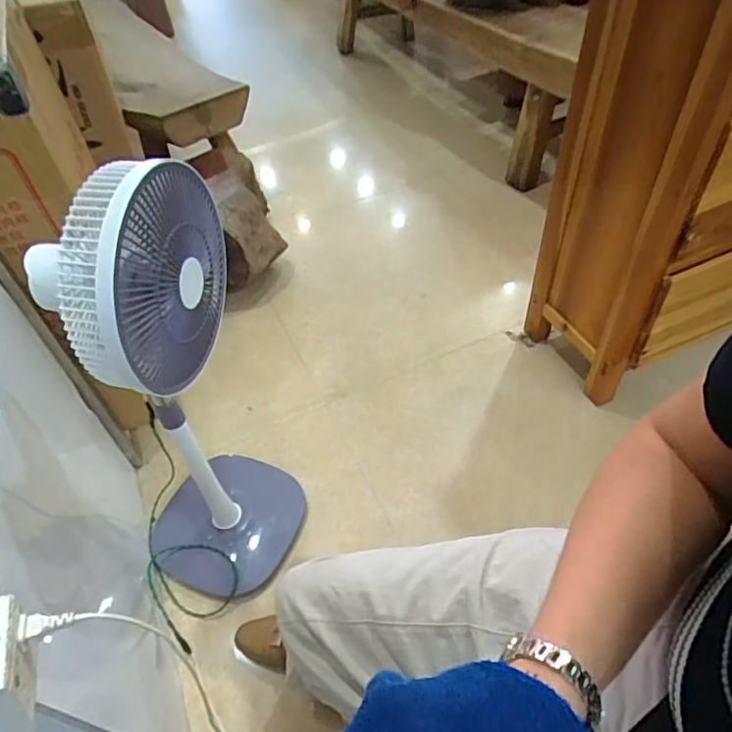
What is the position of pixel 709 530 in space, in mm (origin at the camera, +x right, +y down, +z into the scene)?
(207, 99, 335)

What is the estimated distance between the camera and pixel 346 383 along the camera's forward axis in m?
1.462

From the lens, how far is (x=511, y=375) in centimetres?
144.8

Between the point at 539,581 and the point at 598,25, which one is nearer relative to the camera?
the point at 539,581

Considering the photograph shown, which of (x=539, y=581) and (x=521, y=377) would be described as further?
(x=521, y=377)

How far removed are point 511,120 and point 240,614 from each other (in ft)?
6.527

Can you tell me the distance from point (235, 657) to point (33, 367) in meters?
0.628

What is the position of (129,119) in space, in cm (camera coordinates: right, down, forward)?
(-62.0, -64.6, 145.6)

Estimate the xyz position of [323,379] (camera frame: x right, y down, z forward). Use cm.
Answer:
(-11.2, 3.5, 146.1)

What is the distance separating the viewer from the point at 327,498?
1.238 meters

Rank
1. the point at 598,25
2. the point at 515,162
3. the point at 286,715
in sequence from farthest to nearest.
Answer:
the point at 515,162
the point at 598,25
the point at 286,715

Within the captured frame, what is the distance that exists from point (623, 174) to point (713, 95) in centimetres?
33.7

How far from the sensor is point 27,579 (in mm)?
810

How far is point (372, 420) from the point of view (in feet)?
4.511

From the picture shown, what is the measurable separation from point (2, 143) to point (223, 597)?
33.89 inches

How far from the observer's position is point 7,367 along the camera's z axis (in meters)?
0.785

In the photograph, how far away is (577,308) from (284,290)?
835 mm

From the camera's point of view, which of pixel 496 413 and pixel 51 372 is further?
pixel 496 413

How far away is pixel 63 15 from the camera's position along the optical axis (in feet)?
3.379

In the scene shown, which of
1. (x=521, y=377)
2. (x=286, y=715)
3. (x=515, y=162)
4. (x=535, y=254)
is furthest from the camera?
(x=515, y=162)

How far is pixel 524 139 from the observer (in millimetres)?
2065

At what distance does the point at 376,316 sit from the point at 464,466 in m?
0.537

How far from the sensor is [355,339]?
1546 mm
